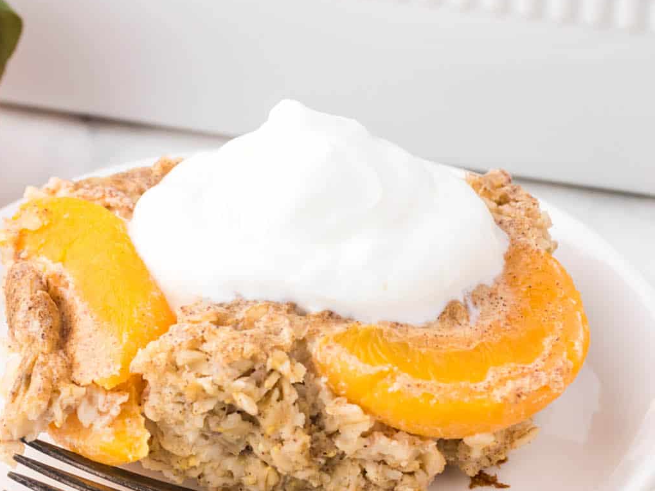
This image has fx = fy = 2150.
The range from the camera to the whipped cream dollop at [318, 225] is 38.9 cm.
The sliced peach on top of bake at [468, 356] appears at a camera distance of 37.8 cm.
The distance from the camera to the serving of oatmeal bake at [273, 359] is 37.4 cm.
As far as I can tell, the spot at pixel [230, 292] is 38.9 cm from the camera.
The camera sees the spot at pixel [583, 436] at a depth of 40.2 cm.
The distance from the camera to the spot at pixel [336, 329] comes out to 38.1 cm.
